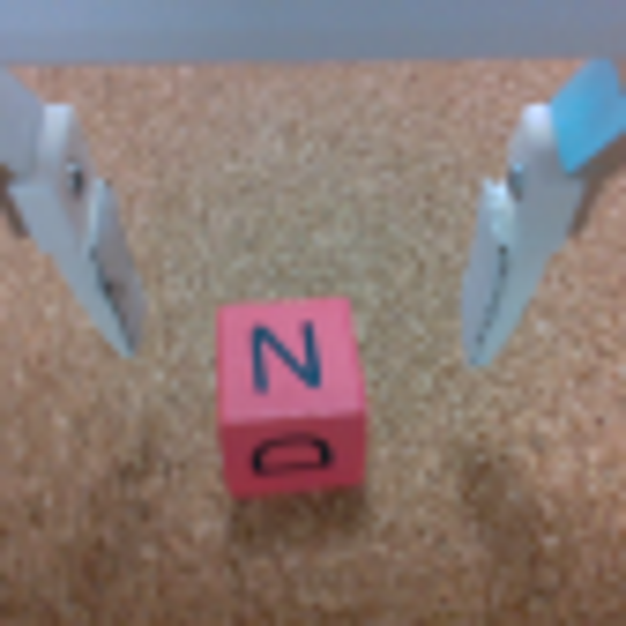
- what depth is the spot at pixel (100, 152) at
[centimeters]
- ~29.3 centimetres
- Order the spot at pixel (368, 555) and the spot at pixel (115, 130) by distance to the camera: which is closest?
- the spot at pixel (368, 555)
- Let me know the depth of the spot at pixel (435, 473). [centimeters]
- ~20.8 centimetres
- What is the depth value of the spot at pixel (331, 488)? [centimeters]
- ~20.3 centimetres
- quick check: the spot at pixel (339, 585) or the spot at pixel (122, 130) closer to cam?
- the spot at pixel (339, 585)
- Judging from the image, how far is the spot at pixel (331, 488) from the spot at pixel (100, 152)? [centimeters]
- ~16.2 centimetres
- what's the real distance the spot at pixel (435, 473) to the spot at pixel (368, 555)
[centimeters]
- ~2.9 centimetres
